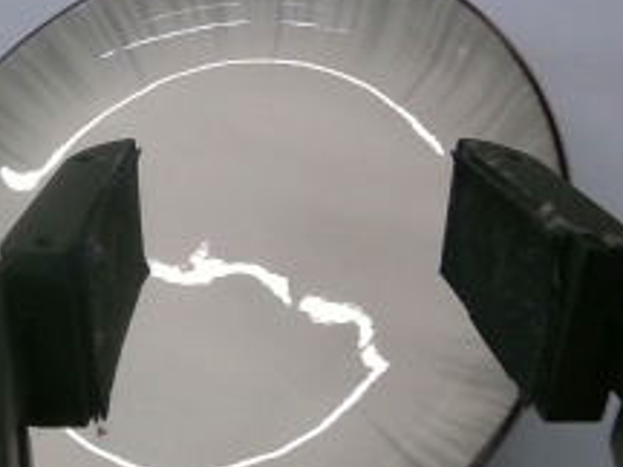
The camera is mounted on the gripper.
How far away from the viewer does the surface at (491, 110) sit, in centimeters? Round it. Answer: About 16cm
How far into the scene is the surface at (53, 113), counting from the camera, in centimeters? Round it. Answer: About 20cm
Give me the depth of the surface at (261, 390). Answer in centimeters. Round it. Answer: About 16cm
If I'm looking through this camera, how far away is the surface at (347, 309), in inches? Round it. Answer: About 6in
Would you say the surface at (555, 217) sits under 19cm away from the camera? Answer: Yes
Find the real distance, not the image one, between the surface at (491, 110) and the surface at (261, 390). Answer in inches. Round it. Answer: About 4in
